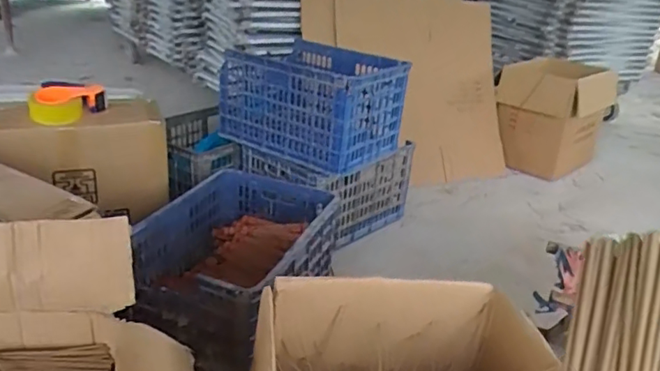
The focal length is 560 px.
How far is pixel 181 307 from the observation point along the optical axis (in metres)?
1.094

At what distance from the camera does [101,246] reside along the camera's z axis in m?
0.726

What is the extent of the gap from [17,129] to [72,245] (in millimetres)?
708

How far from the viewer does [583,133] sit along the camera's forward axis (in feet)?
7.249

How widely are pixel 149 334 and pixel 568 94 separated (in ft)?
6.015

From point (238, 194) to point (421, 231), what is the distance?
0.656m

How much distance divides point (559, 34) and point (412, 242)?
1.410 metres

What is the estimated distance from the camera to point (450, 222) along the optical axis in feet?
6.189

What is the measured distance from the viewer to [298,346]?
861 mm

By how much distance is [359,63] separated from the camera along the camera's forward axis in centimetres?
161.6

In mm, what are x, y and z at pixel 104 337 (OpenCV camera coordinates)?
(-306, 207, 754)

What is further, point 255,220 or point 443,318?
point 255,220

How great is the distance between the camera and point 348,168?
1449mm

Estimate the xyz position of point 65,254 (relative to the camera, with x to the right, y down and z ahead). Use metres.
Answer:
(-0.343, 0.090, 0.723)

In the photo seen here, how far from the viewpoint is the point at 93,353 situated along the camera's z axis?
748 mm

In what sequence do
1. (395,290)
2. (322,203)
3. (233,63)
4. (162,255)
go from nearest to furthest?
(395,290) < (162,255) < (322,203) < (233,63)

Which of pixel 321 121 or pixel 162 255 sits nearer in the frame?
pixel 162 255

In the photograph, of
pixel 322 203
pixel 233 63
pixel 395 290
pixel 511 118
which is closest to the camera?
pixel 395 290

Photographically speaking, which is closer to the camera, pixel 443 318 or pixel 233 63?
pixel 443 318

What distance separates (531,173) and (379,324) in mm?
1514

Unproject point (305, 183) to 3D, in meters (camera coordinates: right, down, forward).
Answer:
(-0.064, -0.005, 1.471)

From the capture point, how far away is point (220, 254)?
4.342ft

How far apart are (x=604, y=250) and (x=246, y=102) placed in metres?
1.383
